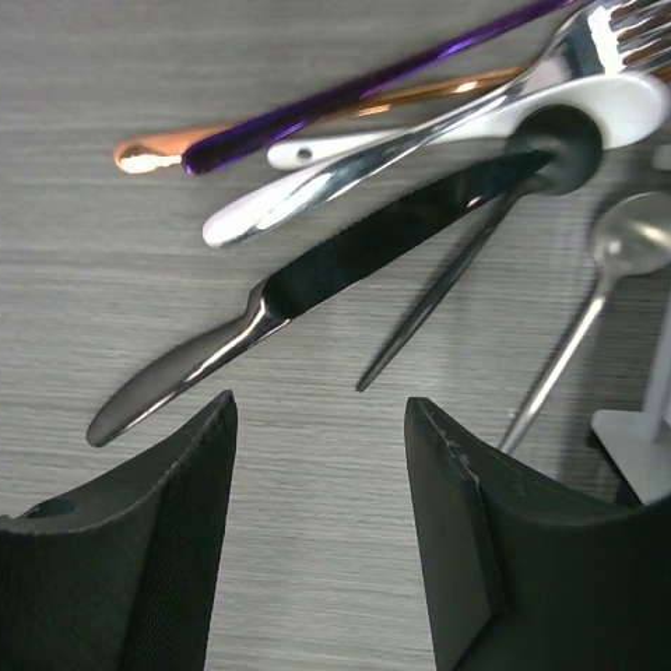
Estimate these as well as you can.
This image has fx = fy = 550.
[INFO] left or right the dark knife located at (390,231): right
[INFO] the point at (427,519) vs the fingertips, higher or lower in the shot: lower
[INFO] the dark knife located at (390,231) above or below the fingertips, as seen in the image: above
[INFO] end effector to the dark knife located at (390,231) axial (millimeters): 74
